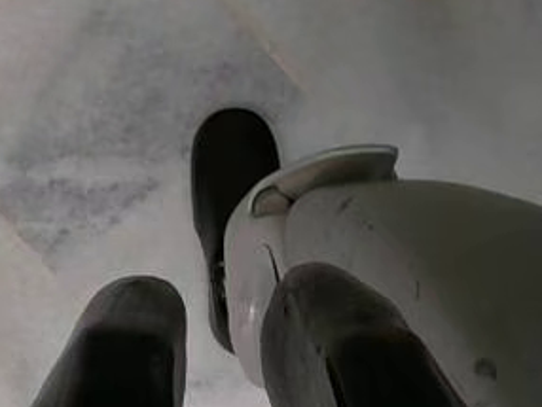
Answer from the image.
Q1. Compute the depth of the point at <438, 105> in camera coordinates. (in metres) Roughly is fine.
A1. about 0.64 metres

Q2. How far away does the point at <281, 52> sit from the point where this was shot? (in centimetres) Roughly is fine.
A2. about 63 centimetres

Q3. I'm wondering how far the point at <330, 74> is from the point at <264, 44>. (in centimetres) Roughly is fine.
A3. about 6 centimetres

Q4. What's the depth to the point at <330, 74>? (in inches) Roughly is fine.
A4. about 25 inches

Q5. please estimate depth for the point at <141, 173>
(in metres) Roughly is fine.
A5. about 0.62 metres

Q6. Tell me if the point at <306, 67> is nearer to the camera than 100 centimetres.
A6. yes

